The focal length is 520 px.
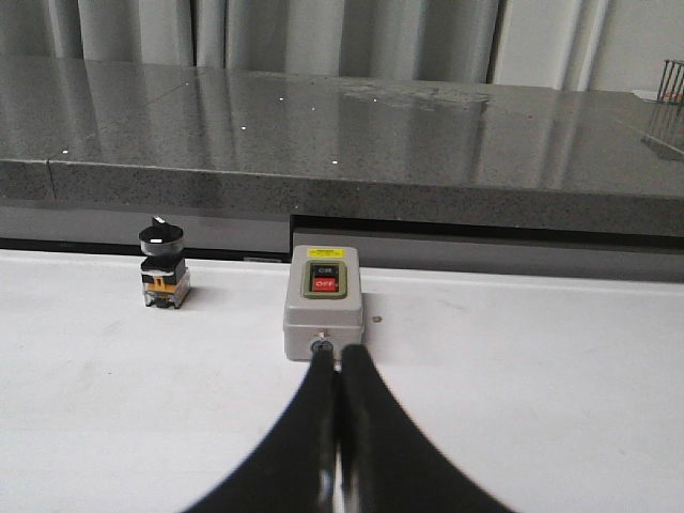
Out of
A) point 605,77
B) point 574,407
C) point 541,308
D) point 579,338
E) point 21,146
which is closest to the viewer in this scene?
point 574,407

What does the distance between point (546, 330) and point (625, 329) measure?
0.07 meters

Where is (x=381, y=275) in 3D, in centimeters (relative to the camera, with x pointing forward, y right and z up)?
(52.2, 4.2, -3.1)

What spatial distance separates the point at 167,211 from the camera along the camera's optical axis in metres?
0.51

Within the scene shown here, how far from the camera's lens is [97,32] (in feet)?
3.40

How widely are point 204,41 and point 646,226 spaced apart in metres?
0.85

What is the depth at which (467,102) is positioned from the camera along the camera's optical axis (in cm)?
85.4

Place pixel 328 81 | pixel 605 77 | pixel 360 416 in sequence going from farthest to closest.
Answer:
pixel 605 77 → pixel 328 81 → pixel 360 416

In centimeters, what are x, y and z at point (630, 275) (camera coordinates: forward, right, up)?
(53.8, 29.5, -3.1)

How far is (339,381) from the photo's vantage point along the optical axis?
0.313ft

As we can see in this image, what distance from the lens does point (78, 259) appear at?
519 millimetres

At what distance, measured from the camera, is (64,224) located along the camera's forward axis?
52.3 centimetres

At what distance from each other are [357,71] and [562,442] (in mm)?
918

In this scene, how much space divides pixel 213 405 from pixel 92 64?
2.754 ft

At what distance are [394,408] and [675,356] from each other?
1.432 feet

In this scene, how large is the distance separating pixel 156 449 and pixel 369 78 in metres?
0.87

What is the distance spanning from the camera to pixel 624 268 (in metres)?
0.54

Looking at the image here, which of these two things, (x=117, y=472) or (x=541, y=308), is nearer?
(x=117, y=472)

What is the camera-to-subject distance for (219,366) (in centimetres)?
39.0

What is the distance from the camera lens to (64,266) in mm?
505

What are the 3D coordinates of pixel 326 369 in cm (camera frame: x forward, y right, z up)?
(9.9, -0.2, -2.4)

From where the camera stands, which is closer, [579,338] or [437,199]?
[579,338]

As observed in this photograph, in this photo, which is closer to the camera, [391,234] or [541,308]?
[541,308]
